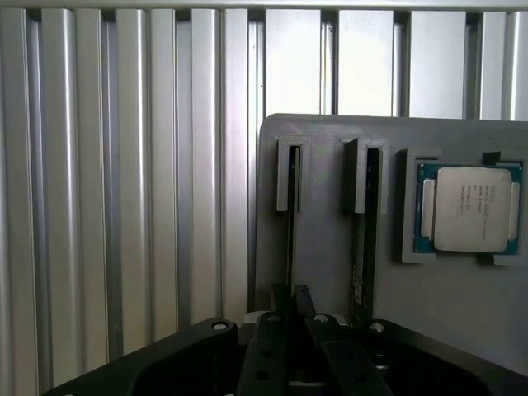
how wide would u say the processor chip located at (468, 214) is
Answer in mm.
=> roughly 50 mm
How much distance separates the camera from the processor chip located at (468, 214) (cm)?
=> It's roughly 15.8 cm from the lens.
